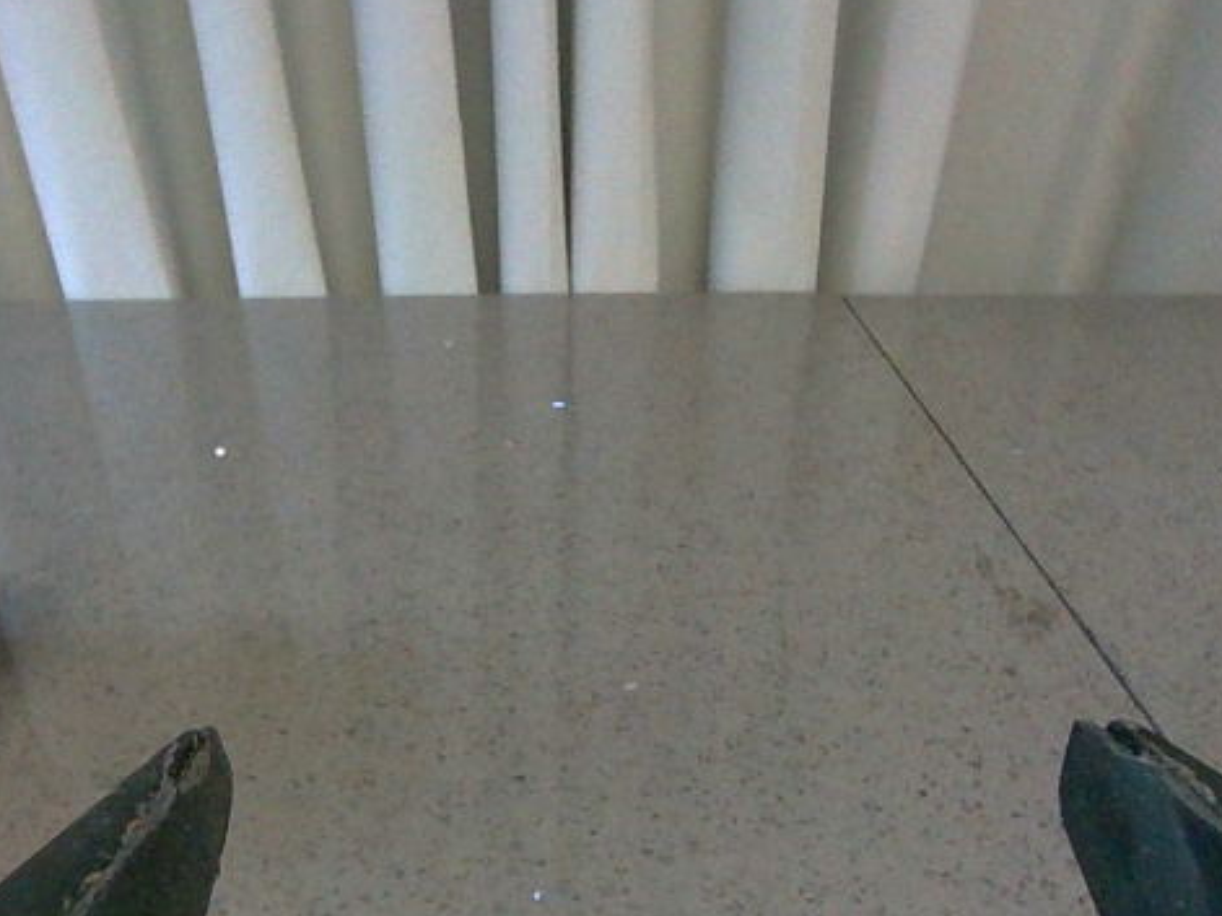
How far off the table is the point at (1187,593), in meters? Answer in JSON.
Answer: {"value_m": 0.000}
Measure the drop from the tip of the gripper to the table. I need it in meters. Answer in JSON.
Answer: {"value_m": 0.154}
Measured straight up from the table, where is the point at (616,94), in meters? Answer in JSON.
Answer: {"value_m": 0.132}
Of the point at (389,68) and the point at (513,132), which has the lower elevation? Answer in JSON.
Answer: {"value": "point at (513,132)"}
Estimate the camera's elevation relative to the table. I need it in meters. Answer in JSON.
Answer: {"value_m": 0.224}
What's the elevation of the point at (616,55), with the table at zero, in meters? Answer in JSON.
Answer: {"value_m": 0.155}
